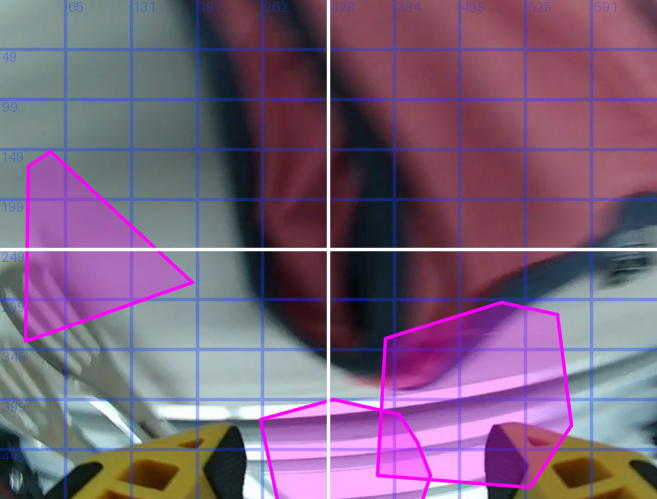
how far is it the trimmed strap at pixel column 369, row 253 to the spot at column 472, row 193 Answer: Around 45 millimetres.
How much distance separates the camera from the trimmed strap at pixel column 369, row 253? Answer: Around 153 millimetres.
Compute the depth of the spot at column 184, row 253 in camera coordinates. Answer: Around 155 millimetres.
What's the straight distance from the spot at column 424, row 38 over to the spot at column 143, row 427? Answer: Around 191 millimetres.
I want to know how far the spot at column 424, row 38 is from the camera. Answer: Around 141 millimetres.
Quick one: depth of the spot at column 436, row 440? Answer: Around 173 millimetres.
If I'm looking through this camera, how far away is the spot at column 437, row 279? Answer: Around 156 millimetres.
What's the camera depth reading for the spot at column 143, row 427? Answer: Around 151 millimetres.
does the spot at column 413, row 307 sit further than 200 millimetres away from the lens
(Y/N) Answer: N.
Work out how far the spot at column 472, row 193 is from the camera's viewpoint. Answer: Around 149 millimetres.
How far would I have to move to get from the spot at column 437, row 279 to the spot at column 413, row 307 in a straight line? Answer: Around 14 millimetres.
